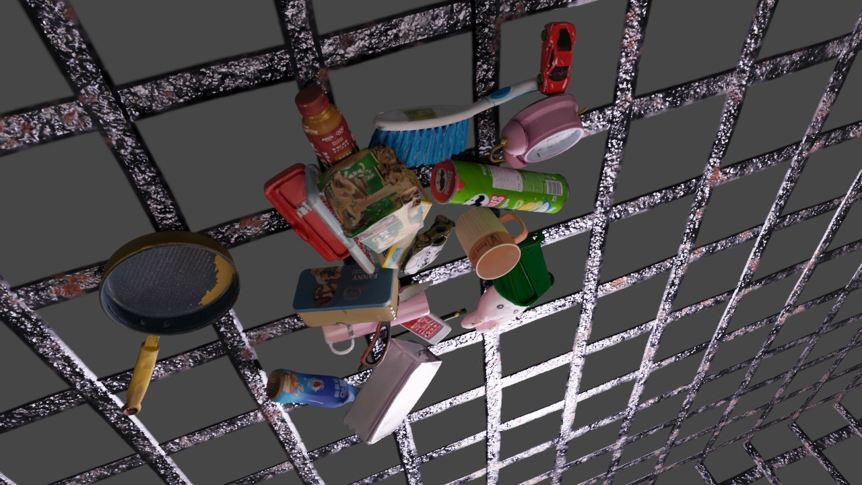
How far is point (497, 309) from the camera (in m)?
1.26
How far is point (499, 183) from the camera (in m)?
0.97
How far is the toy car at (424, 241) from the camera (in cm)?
103.6
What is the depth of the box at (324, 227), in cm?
93.2
